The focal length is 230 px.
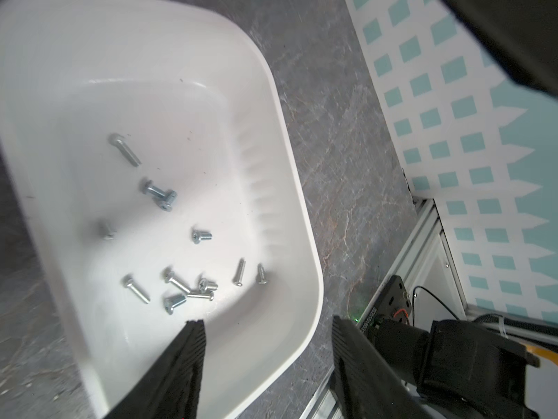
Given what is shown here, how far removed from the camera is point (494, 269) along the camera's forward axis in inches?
19.90

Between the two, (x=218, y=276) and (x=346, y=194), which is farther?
(x=346, y=194)

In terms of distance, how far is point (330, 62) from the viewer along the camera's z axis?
341 mm

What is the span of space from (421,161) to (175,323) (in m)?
0.511

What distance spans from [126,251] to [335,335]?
151 millimetres

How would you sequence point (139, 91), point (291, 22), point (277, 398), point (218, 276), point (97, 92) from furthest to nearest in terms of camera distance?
point (291, 22) > point (277, 398) > point (218, 276) > point (139, 91) > point (97, 92)

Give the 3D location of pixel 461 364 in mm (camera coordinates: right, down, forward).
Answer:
(180, 144, 248)

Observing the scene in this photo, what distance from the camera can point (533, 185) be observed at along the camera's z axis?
1.310 ft

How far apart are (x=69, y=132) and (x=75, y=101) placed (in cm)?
2.0

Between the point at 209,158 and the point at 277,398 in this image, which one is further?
the point at 277,398

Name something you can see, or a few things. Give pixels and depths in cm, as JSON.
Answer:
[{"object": "screws", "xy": [176, 282], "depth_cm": 18.4}]

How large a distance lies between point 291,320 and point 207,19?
0.221 m

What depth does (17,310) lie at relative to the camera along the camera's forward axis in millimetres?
134

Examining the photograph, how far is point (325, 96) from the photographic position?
0.329 metres

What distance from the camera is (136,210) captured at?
0.556ft

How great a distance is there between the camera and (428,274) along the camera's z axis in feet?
1.524

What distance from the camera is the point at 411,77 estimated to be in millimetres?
430

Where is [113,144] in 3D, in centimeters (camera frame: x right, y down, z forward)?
(-12.2, -4.5, 16.2)
